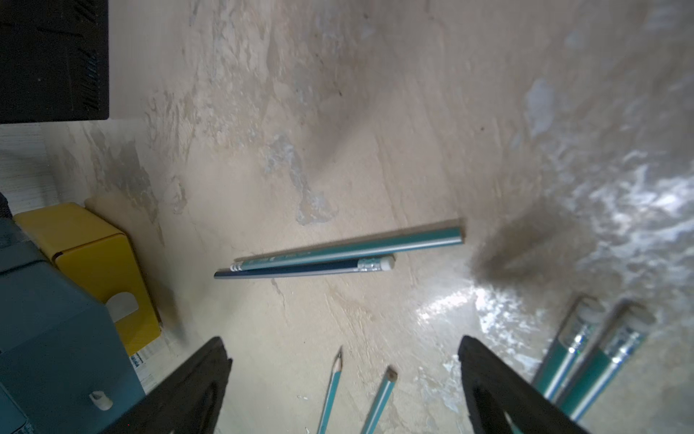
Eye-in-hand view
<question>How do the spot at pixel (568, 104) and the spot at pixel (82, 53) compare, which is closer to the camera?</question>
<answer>the spot at pixel (568, 104)</answer>
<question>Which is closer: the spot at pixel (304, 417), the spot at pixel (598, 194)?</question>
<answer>the spot at pixel (598, 194)</answer>
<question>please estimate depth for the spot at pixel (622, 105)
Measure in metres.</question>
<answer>about 0.073 m</answer>
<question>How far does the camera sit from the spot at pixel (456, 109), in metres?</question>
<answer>about 0.095 m</answer>
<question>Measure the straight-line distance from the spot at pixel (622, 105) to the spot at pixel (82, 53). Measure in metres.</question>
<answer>about 0.347 m</answer>
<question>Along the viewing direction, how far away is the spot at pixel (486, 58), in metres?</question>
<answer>about 0.086 m</answer>
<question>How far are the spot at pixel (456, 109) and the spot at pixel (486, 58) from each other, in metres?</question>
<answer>about 0.017 m</answer>
